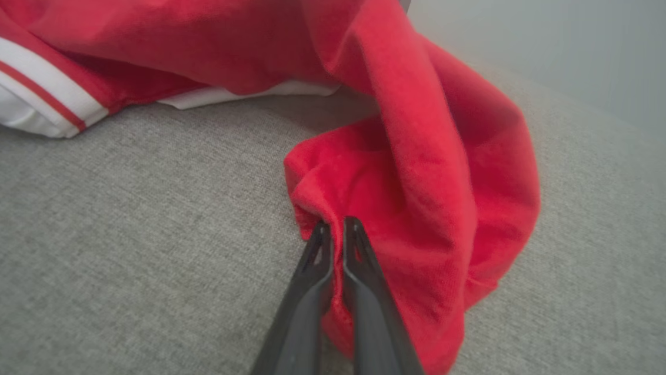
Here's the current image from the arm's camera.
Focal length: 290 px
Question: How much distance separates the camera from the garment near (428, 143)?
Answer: about 8.0 centimetres

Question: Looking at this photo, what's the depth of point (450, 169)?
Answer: about 8.0 centimetres

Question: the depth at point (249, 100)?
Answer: about 14.1 centimetres

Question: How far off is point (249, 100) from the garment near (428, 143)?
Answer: about 9.5 centimetres

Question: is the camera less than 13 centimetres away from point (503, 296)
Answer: yes

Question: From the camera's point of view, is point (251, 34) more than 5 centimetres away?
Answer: yes

